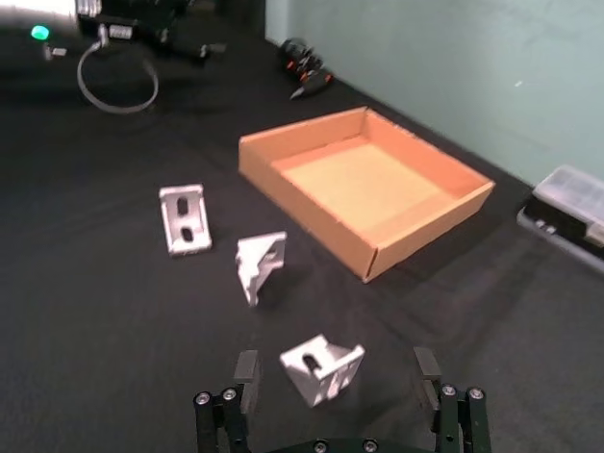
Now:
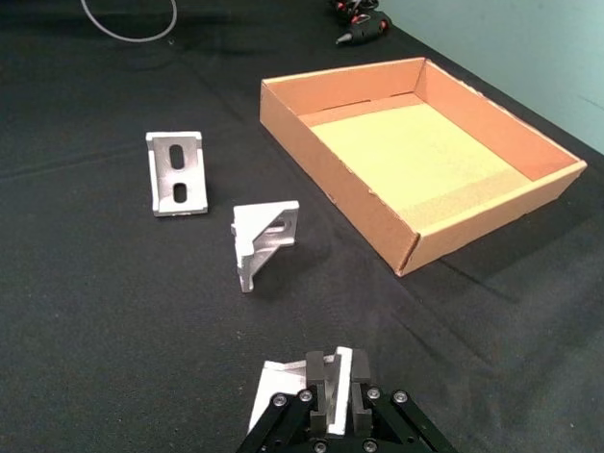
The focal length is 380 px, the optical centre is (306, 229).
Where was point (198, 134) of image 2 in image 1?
[199, 187]
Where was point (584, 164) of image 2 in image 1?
[493, 184]
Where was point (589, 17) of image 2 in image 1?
[488, 64]
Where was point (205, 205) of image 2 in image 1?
[209, 242]
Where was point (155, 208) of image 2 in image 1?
[170, 248]
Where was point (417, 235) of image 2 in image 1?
[376, 249]
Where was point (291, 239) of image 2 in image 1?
[281, 262]
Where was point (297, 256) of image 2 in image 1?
[287, 274]
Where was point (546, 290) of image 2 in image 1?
[475, 281]
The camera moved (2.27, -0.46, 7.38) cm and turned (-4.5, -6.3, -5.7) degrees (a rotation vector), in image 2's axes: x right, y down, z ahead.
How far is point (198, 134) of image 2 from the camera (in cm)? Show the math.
In image 1: (199, 187)
Lens distortion: small
With the camera's turn undone = (199, 187) rotated by (4.5, 6.3, 5.7) degrees = (248, 150)
Shift in x = 248 - 198 = 50 px
Pixels from centre = 248 - 306 = -58 px
Depth = (focal length × move right - pixels from centre × move ahead) / shift = (380 × 2.27 - (-58) × 7.38) / 50 = (862.6 - (-428.04)) / 50 = 1290.64 / 50 = 25.8 cm
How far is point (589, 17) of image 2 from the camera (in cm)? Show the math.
In image 1: (488, 64)
Lens distortion: small
With the camera's turn undone = (488, 64) rotated by (4.5, 6.3, 5.7) degrees = (570, 38)
Shift in y = 38 - 17 = 21 px
Pixels from centre = 38 - 229 = -191 px
Depth = (focal length × move down - pixels from centre × move ahead) / shift = (380 × (-0.46) - (-191) × 7.38) / 21 = (-174.8 - (-1409.58)) / 21 = 1234.78 / 21 = 58.8 cm
